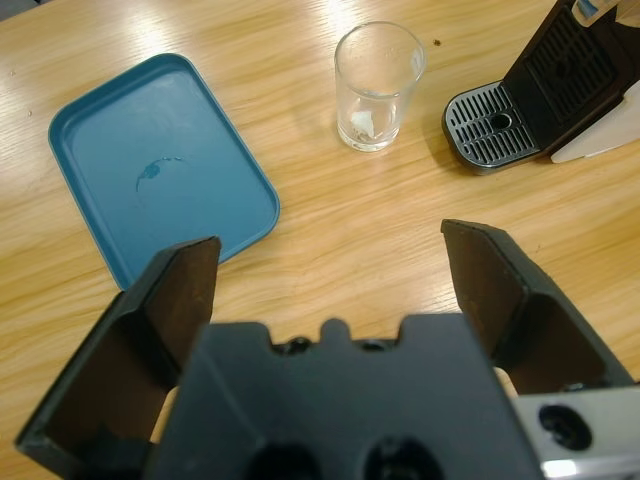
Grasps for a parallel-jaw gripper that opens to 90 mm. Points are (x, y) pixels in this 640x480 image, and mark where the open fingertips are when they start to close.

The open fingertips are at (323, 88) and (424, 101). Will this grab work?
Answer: Yes

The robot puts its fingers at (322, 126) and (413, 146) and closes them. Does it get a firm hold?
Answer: No

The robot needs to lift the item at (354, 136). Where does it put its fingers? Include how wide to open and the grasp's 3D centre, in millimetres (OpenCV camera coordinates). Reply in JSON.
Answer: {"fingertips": [[324, 77], [425, 95]], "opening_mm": 90, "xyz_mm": [42, -152, 261]}

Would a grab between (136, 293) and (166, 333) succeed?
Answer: No

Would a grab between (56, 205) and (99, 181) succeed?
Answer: Yes

